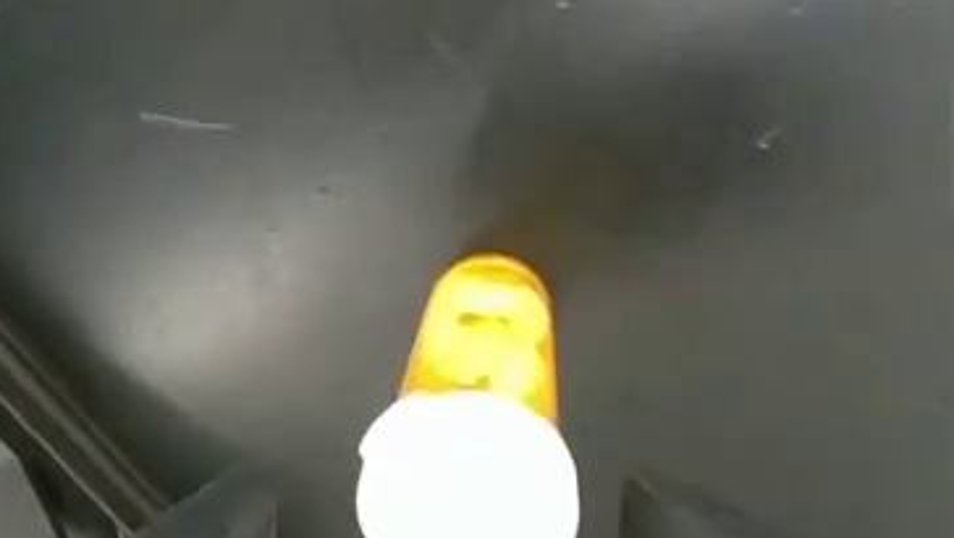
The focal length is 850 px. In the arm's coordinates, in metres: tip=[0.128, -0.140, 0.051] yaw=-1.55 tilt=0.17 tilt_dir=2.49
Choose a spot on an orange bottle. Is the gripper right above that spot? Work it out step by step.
Orange bottle: pixel (478, 426)
Going straight down, the gripper lands at: (452, 499)
Offset right in the image ≈ 0.002 m
Offset up in the image ≈ 0.010 m
Image right, in the arm's axes = (cos(yaw), sin(yaw)) = (cos(-1.55), sin(-1.55)) = (0.021, -1.000)
Image up, in the arm's axes = (-sin(yaw), cos(yaw)) = (1.000, 0.021)
Move = offset right × image right + offset up × image up = 0.002 × (0.021, -1.000) + 0.010 × (1.000, 0.021) = (0.010, -0.002) m
Goal = tip + move = (0.128, -0.140) + (0.010, -0.002) = (0.138, -0.142) m
Length of the move = √(0.010² + (-0.002)²) = 0.010 m
Lined up (within 0.02 m)? 0.010 < 0.02, so yes
